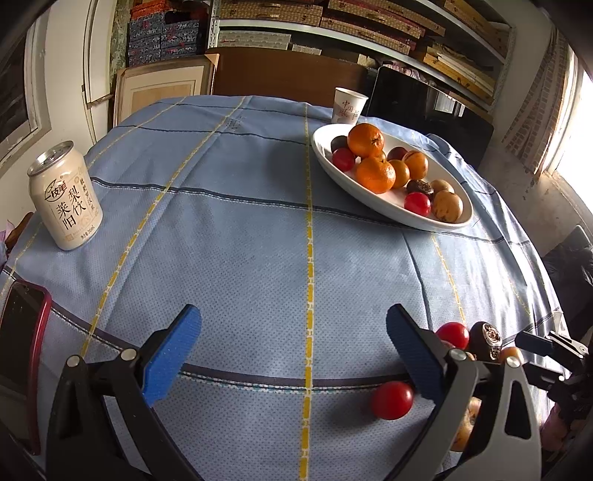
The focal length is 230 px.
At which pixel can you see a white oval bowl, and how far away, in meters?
(414, 221), 0.207 meters

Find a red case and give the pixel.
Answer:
(23, 332)

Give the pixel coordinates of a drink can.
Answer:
(64, 195)

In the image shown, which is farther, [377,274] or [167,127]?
[167,127]

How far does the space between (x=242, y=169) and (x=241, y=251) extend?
12.6cm

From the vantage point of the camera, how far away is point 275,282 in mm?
169

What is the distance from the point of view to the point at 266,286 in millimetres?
165

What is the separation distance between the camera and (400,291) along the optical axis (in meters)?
0.180

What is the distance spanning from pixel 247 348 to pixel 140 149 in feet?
1.044

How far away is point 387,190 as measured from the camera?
0.821ft

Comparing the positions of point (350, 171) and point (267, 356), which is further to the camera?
point (350, 171)

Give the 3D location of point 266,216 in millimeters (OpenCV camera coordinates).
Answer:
(-25, -26, 213)

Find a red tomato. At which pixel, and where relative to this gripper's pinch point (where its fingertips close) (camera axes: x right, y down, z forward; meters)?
[392, 401], offset (0.058, 0.056, -0.031)

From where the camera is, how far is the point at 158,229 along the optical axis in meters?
0.180

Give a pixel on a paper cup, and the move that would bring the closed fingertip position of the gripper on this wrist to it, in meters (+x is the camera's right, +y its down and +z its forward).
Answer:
[346, 106], offset (0.109, -0.318, 0.267)

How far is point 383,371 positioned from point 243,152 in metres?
0.298

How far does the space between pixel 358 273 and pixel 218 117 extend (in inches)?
15.24

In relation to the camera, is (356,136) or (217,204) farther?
(356,136)

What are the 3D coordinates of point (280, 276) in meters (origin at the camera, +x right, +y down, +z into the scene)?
(-0.010, 0.024, 0.173)

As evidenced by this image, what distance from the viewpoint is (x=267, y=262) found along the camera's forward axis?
0.179 m

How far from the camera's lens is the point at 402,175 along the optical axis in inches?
10.19

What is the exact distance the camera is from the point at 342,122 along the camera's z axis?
42.9 cm
